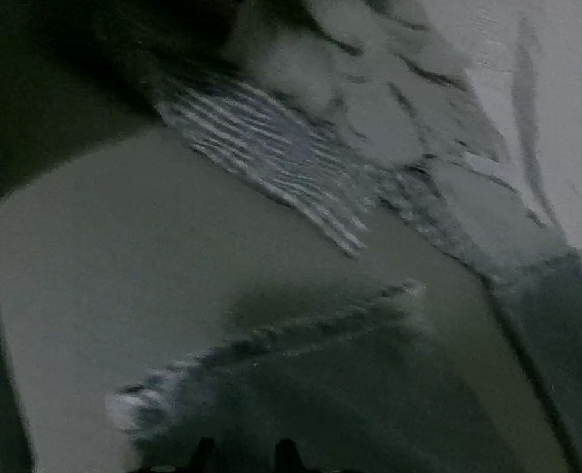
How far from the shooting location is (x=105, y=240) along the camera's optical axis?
206 millimetres

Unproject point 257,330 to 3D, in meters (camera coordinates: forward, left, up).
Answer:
(0.219, 0.016, -0.045)

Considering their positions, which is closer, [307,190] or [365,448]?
[365,448]

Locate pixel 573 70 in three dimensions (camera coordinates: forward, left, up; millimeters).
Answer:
(556, -413, 262)

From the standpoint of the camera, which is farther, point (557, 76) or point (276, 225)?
point (557, 76)

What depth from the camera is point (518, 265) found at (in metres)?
0.440

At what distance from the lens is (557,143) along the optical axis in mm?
626

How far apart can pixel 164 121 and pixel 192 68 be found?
0.065 metres

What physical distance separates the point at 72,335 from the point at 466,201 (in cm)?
39.5

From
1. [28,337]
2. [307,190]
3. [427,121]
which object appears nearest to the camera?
[28,337]

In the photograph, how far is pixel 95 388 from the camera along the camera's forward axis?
0.522 ft

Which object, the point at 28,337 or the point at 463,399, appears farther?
the point at 463,399

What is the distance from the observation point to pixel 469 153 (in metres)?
0.519

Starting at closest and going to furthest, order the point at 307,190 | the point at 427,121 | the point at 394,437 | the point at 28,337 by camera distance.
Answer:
1. the point at 28,337
2. the point at 394,437
3. the point at 307,190
4. the point at 427,121

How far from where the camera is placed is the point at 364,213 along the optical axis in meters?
0.335

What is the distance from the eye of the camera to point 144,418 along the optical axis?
6.25 inches

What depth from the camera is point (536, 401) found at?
1.065 feet

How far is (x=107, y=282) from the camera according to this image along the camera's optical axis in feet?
0.632

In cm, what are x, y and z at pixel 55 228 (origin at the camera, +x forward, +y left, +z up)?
(19.5, 10.8, 0.7)

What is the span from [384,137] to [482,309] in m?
0.161

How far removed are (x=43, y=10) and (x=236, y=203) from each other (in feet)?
0.684

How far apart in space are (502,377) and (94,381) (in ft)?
0.946

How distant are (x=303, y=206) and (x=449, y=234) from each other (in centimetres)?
16.5
